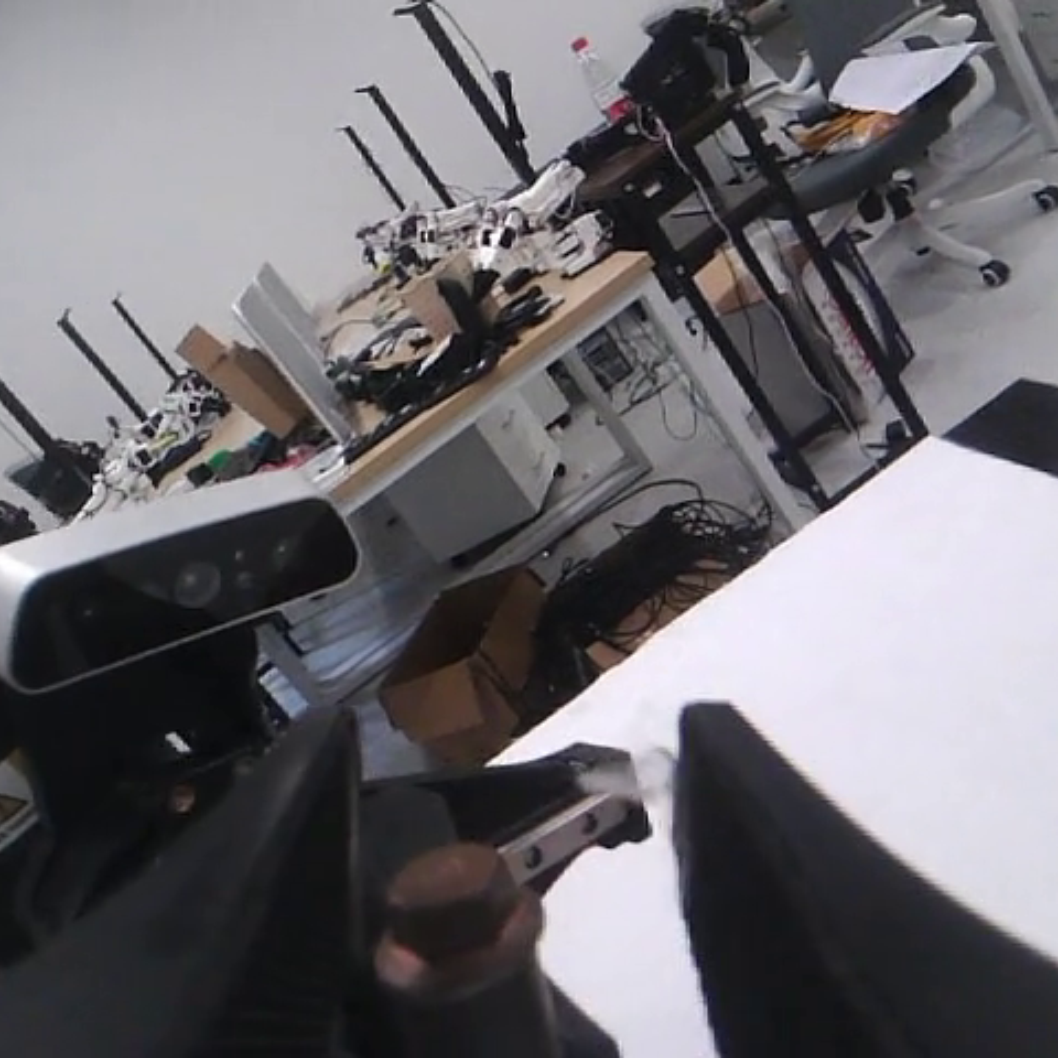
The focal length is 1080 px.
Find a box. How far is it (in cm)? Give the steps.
Position in the image: (452, 688)
Edge pixels: (424, 746), (532, 574)
Size in pixels = sqrt((532 - 424)^2 + (746 - 574)^2) = 203 px
Actual size ≈ 42.6 cm
Distance = focal length * actual size / size in pixels = 1080 * 42.6 / 203 = 226.6 cm
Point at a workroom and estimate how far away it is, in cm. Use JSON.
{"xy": [514, 530], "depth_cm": 331.8}
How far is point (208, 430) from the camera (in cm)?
337.4
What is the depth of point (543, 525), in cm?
322.4
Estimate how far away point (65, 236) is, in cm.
473.5
